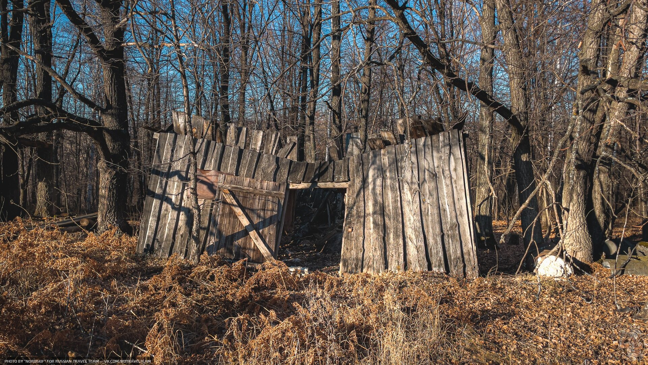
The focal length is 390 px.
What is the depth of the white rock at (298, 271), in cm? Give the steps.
Opposite edges: (288, 271), (308, 271)
Real size ~ 33.3 cm
Apparent size = 308 - 288 = 20 px
Depth = focal length * real size / apparent size = 390 * 33.3 / 20 = 649.3 cm
